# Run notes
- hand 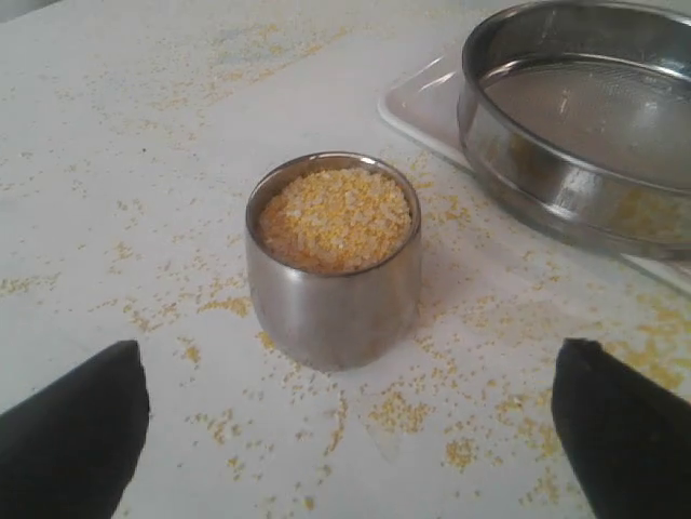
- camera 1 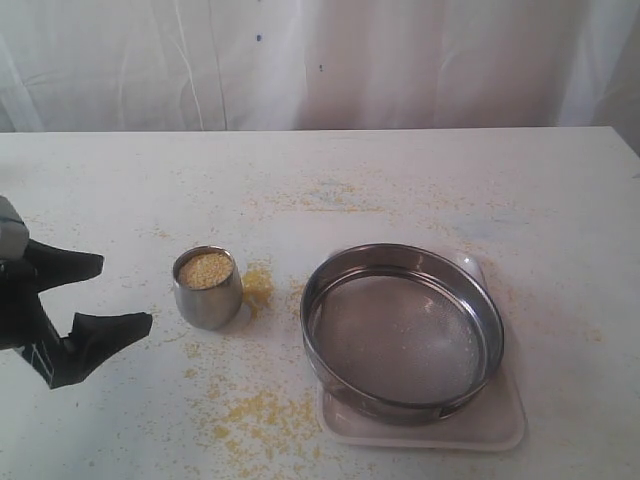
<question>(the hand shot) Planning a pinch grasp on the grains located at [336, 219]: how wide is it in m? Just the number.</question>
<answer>0.059</answer>
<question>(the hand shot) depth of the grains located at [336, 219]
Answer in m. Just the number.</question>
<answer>0.205</answer>
